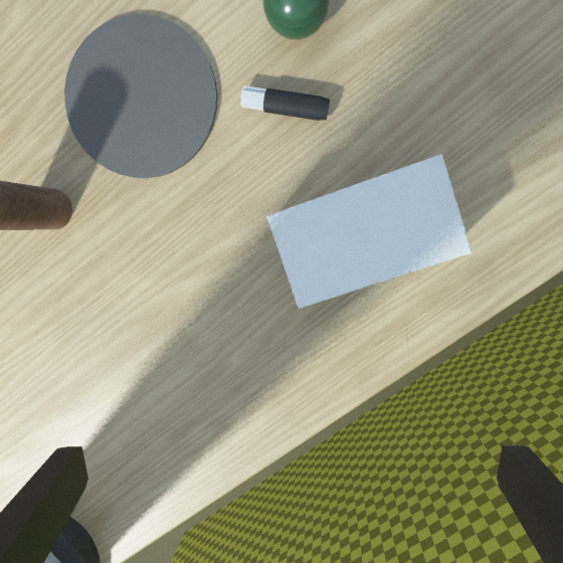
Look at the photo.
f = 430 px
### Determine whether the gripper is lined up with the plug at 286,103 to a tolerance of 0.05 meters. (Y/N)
N

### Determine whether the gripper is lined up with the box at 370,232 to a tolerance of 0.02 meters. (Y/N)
N

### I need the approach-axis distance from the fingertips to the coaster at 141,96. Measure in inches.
9.3 inches

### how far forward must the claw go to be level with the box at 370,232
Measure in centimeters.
17.0 centimeters

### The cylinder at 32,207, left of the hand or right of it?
left

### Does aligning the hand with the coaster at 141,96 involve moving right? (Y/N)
N

